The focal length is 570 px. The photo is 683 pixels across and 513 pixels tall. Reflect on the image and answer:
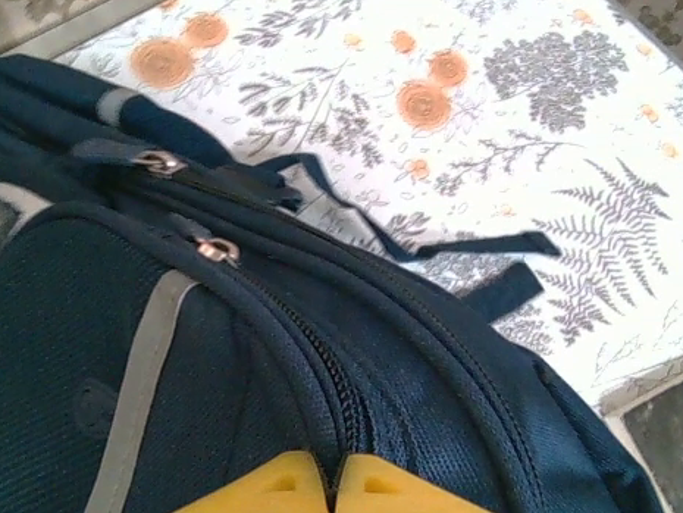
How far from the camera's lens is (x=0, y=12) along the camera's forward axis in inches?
13.85

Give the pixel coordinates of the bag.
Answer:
[65, 407]

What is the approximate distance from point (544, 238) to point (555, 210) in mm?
26

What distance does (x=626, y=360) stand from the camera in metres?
0.375

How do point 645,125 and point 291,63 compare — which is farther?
point 645,125

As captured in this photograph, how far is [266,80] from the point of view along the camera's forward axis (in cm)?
39.2

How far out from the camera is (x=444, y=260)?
37.1 centimetres

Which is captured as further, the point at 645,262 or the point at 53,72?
the point at 645,262

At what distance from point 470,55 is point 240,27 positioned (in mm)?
173

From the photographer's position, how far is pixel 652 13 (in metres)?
0.552

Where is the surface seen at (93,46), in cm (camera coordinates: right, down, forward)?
(-16.4, -13.8, 37.3)

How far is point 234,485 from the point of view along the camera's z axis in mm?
78

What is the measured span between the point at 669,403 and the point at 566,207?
142 mm

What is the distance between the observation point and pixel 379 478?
0.080 meters

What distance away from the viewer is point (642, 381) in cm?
37.1

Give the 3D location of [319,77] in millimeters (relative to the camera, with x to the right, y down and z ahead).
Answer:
(-16, -125, 403)

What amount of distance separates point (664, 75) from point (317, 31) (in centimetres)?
28.8
